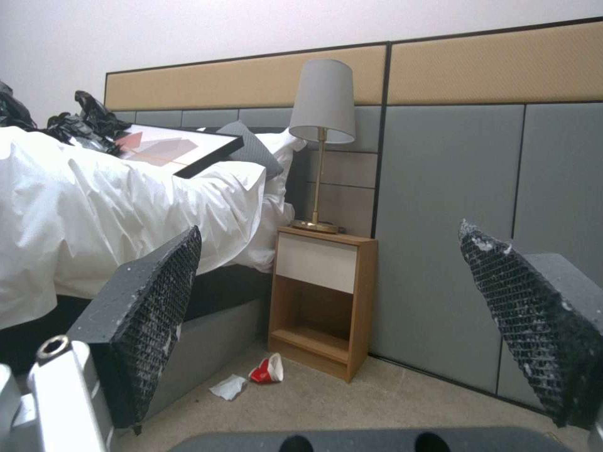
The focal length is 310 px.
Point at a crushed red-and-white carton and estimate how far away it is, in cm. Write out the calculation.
Location: (269, 372)
Edges: (251, 371), (282, 366)
Apparent size = √((282 - 251)² + (371 - 366)²) = 31 px
Real size ≈ 11.9 cm
Depth = focal length × real size / apparent size = 310 × 11.9 / 31 = 119.0 cm
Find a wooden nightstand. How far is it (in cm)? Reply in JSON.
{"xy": [323, 283], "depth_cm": 127.4}
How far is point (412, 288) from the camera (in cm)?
141.3
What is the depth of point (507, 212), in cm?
123.5
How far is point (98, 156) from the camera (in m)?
0.719
